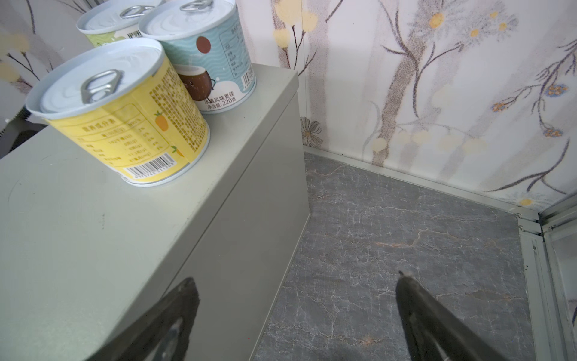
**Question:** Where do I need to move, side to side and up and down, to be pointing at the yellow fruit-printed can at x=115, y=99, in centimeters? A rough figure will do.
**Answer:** 9 left and 7 up

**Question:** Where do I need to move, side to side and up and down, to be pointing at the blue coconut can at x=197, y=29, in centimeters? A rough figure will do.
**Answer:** 7 left and 11 up

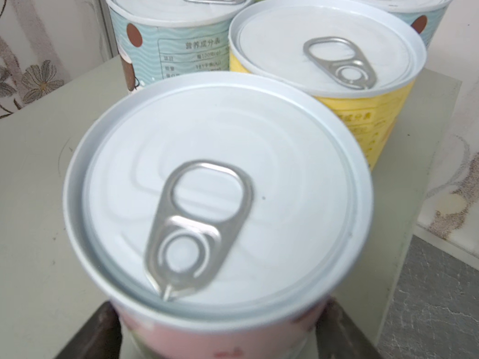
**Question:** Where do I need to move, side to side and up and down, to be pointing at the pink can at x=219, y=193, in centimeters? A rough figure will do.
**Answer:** 0 right and 4 up

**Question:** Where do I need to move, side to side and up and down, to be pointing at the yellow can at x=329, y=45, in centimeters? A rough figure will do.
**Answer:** 5 right and 6 up

